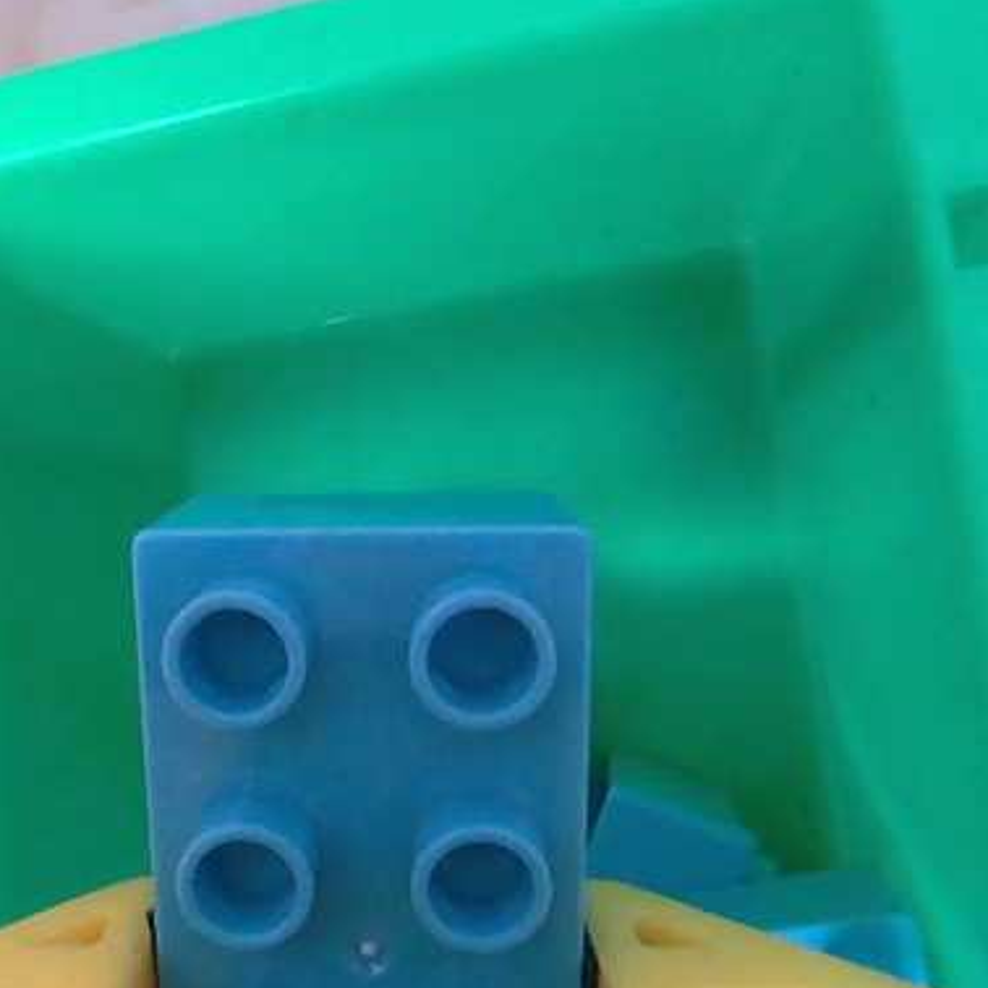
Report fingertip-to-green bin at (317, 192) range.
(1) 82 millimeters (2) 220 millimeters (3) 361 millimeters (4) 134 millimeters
1
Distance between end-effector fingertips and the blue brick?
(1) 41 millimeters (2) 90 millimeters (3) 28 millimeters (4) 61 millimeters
3
